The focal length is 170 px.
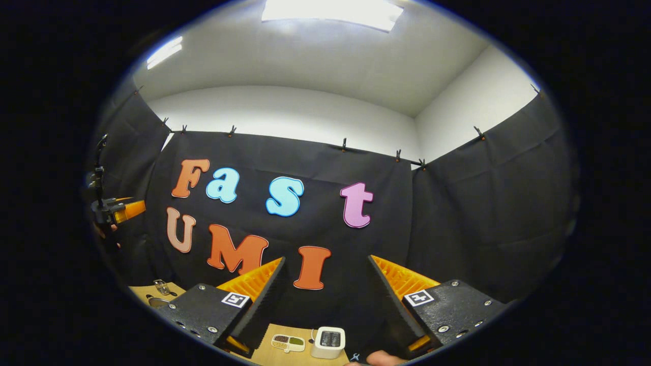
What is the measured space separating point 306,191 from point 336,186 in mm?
130

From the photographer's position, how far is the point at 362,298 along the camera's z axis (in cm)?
55.5

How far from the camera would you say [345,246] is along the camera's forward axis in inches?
25.41

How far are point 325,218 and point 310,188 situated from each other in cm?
15.6

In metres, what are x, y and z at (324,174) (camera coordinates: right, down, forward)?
(0.009, -0.120, 0.723)

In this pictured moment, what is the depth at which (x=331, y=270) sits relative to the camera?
2.031 ft

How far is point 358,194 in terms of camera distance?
69.5 centimetres

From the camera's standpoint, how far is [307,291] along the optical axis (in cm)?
59.2

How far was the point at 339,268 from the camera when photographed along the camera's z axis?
61.8 cm

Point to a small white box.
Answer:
[328, 342]

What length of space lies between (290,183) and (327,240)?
0.308m

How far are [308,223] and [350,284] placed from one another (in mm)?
339

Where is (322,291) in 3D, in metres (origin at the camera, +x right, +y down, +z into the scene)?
(0.000, 0.430, 0.591)

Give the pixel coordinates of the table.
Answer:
(269, 356)

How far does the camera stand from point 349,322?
518 mm

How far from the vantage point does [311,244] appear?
65.4 centimetres
